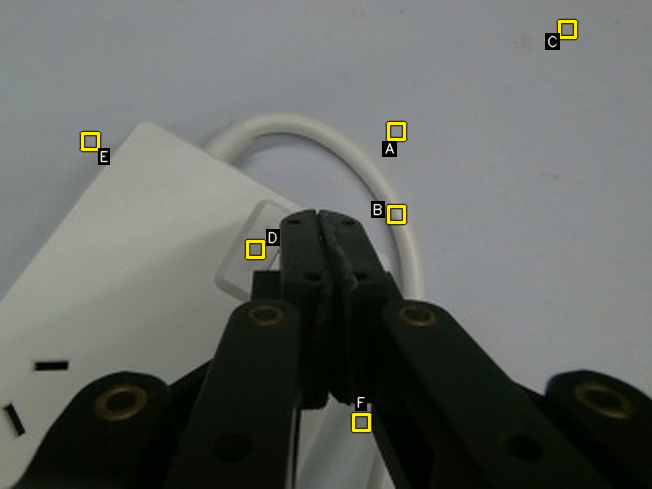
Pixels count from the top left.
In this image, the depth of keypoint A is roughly 7 in.
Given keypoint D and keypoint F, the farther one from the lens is keypoint F.
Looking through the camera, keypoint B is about 6 in away.
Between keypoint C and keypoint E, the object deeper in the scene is keypoint C.
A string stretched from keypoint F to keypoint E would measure 5 in.
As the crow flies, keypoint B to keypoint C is 6 in.
